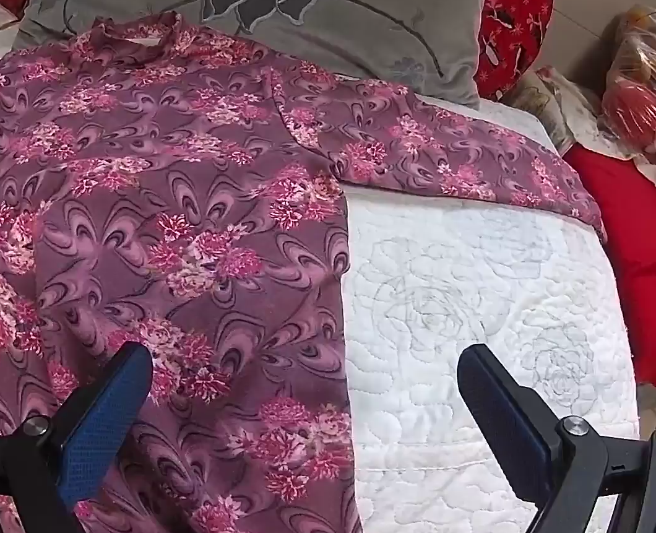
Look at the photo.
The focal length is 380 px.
Q: How far into the scene is the point at (549,132), counting from the camera?
A: 24.3 in
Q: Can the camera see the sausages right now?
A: No
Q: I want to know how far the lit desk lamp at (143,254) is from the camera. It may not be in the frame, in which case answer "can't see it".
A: can't see it
Q: what depth is the point at (502,259) at
A: 12.1 in
